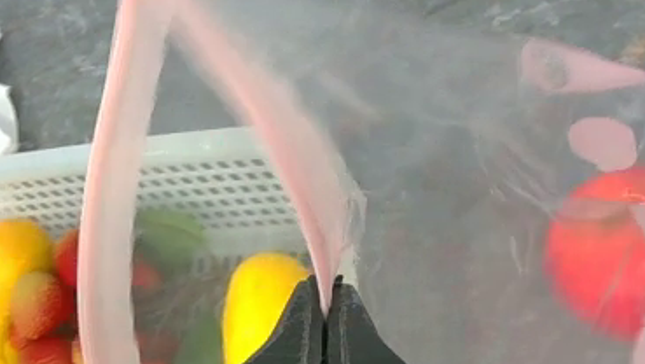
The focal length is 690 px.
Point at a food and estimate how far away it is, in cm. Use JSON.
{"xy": [263, 280], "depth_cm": 37.0}
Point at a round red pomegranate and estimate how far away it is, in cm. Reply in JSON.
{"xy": [640, 235], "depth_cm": 34.9}
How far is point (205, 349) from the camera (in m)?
0.399
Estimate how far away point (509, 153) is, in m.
0.387
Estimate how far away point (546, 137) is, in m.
0.385
